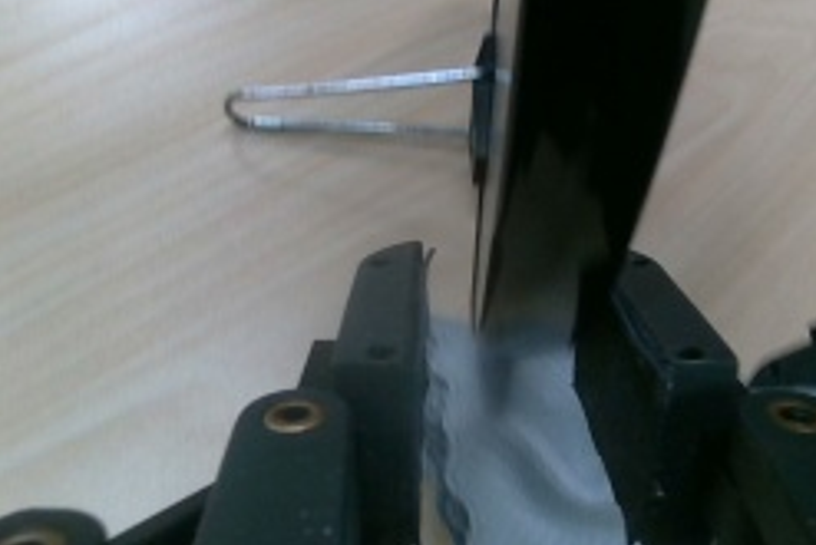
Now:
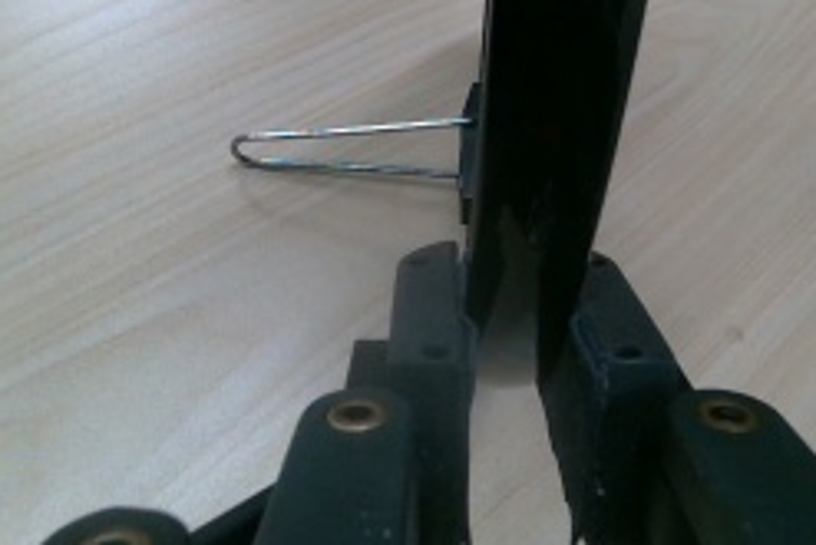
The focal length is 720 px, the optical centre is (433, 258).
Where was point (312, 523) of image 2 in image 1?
on the gripper
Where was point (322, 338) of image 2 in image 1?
hidden
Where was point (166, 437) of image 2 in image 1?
hidden
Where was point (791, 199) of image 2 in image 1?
out of view
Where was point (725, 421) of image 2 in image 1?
on the gripper
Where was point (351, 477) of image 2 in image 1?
on the gripper
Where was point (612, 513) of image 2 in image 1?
on the gripper
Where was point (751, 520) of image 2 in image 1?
on the gripper
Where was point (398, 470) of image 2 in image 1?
on the gripper
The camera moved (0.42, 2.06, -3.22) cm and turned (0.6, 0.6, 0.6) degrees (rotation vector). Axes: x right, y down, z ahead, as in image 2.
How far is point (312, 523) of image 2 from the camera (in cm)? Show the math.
Match in image 1: it moves with the camera, so can't triangulate
Depth by eye ≈ 5.8 cm
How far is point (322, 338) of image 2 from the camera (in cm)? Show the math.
Match in image 1: hidden, so can't triangulate
Depth by eye ≈ 19.7 cm
